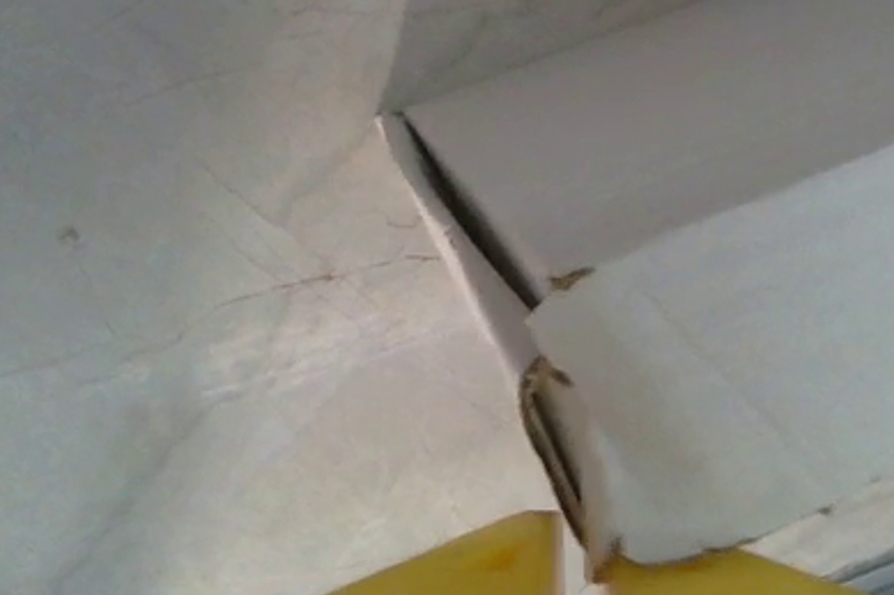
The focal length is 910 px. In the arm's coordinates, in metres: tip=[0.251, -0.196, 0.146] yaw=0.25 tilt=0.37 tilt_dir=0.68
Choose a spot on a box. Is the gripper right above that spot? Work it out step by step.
Box: pixel (800, 244)
Going straight down, the gripper lands at: (391, 217)
Error right in the image ~ 0.029 m
Error up in the image ~ 0.029 m (measured parallel to the ground, though from here the point appears below the landing spot)
Image right, in the arm's axes = (cos(yaw), sin(yaw)) = (cos(0.25), sin(0.25)) = (0.969, 0.247)
Image up, in the arm's axes = (-sin(yaw), cos(yaw)) = (-0.247, 0.969)
Move = error right * image right + error up * image up = 0.029 * (0.969, 0.247) + 0.029 * (-0.247, 0.969) = (0.021, 0.035) m
Target = tip + move = (0.251, -0.196) + (0.021, 0.035) = (0.272, -0.161) m
Length of the move = sqrt(0.021**2 + 0.035**2) = 0.041 m
Lined up (within 0.02 m)? 0.041 >= 0.02, so no
